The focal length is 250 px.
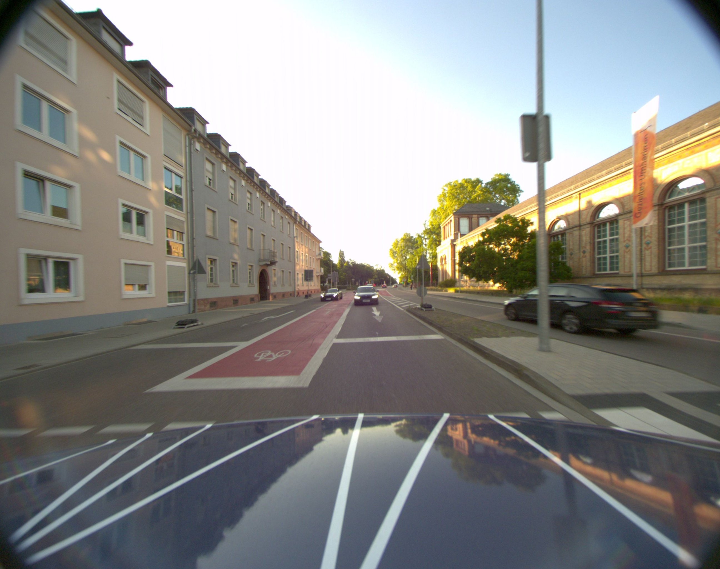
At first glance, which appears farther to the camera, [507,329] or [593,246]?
[593,246]

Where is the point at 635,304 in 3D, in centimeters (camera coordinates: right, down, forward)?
(635, 41, 586)

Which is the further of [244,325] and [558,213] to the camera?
[558,213]

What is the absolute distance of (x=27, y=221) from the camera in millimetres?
7873

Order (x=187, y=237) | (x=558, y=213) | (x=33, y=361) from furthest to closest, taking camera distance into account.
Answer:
1. (x=558, y=213)
2. (x=187, y=237)
3. (x=33, y=361)

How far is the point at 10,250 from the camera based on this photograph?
7.52 m

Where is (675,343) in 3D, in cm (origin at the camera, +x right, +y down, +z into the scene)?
(778, 138, 626)

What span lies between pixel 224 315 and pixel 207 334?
245 inches

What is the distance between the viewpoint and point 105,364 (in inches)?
237

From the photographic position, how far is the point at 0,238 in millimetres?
7307

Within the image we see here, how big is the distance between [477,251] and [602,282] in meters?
9.92

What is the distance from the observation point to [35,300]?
818cm

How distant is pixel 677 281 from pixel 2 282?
3158cm

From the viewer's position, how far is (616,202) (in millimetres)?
19709

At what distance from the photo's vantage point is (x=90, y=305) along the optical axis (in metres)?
9.70

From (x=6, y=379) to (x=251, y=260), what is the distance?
1891 cm

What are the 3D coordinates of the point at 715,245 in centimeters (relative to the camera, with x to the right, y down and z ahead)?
(1996, -236, 1423)

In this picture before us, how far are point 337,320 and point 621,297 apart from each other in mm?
9724

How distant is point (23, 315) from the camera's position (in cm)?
777

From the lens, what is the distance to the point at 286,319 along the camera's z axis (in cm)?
1345

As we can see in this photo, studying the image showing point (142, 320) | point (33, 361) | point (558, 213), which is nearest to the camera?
point (33, 361)

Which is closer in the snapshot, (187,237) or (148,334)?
(148,334)

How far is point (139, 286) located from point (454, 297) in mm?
26374
